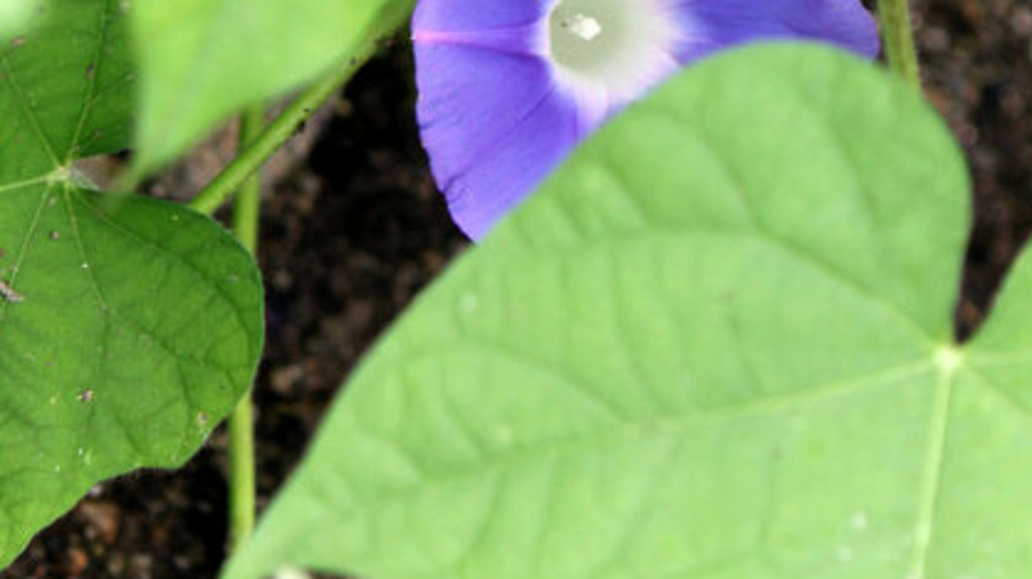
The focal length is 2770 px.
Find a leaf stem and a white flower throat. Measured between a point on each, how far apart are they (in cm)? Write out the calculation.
Leaf stem: at (300, 110), depth ≈ 28.1 cm
White flower throat: at (610, 38), depth ≈ 30.5 cm
Difference in the image plane ≈ 3.2 cm
Depth difference = 30.5 - 28.1 = 2.4 cm
Distance = sqrt(difference in the image plane^2 + depth difference^2) = sqrt(3.2^2 + 2.4^2) = 4.0 cm
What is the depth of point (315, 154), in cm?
36.8
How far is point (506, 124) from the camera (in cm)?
28.5
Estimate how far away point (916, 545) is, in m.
0.223
